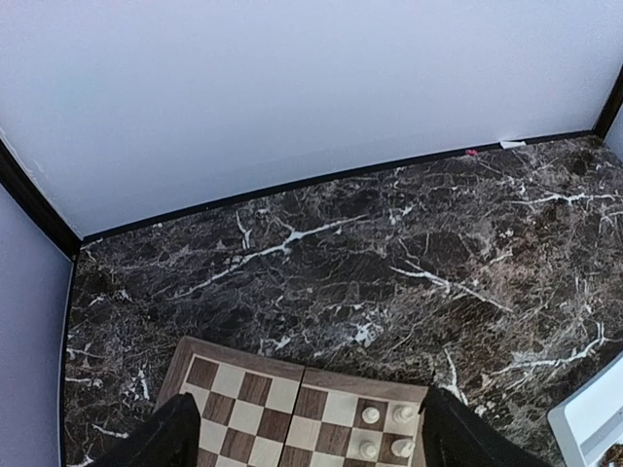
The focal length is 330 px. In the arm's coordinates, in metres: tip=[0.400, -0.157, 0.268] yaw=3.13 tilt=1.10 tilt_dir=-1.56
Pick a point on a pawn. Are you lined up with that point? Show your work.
Pawn: at (403, 448)
Where the gripper would land if lowered vertically: (322, 445)
Gap right in the picture ~ 0.076 m
Gap up in the picture ~ -0.009 m
Picture right, in the arm's axes = (cos(yaw), sin(yaw)) = (cos(3.13), sin(3.13)) = (-1.000, 0.012)
Picture up, in the arm's axes = (-sin(yaw), cos(yaw)) = (-0.012, -1.000)
Move = gap right * picture right + gap up * picture up = 0.076 * (-1.000, 0.012) + (-0.009) * (-0.012, -1.000) = (-0.076, 0.010) m
New position = tip + move = (0.400, -0.157) + (-0.076, 0.010) = (0.324, -0.147) m
Distance to move = sqrt((-0.076)**2 + 0.010**2) = 0.077 m
Lined up (within 0.02 m)? 0.077 >= 0.02, so no
